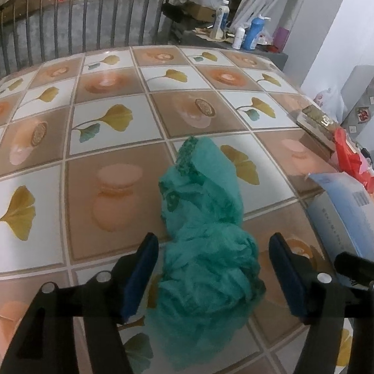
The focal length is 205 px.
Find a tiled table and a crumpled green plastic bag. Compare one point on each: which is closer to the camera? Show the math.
Tiled table: pixel (78, 196), depth: about 13.6 cm
Crumpled green plastic bag: pixel (208, 246), depth: about 9.9 cm
Depths: 9.9 < 13.6
Closer: crumpled green plastic bag
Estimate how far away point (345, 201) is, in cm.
15.2
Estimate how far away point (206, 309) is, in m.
0.087
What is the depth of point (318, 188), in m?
0.203
